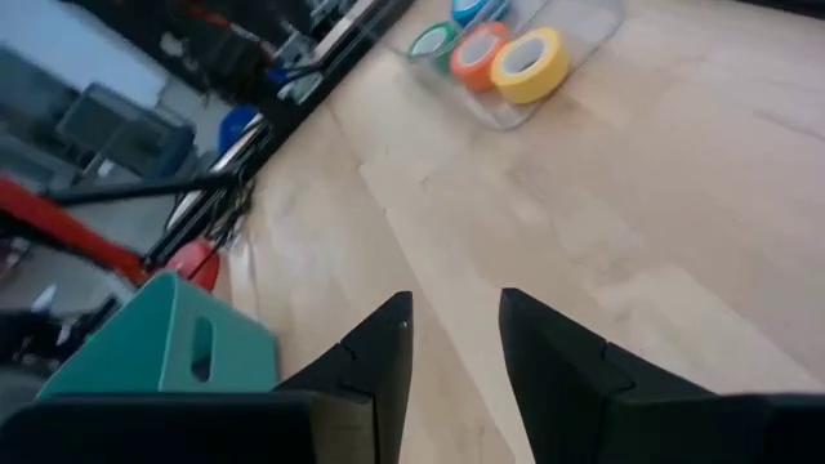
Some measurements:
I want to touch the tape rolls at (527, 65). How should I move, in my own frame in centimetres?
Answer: right: 8.5, up: 6.7, forward: 28.3
